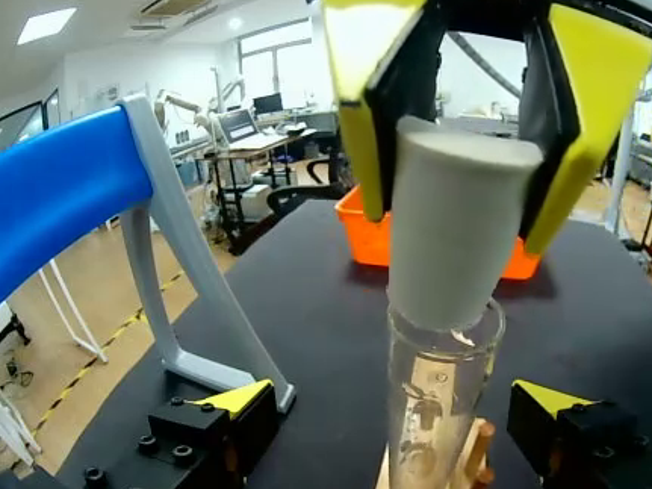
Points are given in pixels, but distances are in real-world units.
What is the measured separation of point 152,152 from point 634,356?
487 mm

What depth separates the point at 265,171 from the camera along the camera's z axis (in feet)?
10.073

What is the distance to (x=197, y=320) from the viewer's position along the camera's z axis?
399 mm

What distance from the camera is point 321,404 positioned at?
0.863 ft

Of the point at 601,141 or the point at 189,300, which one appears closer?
the point at 601,141

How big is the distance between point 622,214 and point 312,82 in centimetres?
518.6

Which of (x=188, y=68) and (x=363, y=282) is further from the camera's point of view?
(x=188, y=68)

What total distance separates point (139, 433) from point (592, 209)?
364.7cm

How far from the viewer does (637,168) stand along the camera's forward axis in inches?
119.31

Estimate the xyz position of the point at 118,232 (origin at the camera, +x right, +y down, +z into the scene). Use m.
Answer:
(-2.534, -0.192, 3.300)

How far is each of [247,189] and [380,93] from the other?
2700 millimetres

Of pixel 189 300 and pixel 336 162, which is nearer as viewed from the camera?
pixel 336 162

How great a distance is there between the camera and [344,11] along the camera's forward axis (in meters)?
0.076

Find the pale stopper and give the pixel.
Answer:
(454, 224)

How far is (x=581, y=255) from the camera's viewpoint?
0.411 meters

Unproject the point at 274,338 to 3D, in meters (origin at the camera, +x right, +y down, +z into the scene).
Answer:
(-0.061, 0.104, 0.352)

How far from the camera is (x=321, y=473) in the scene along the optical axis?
20.2 cm

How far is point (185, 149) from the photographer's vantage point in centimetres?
295.3

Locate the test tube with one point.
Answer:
(424, 423)
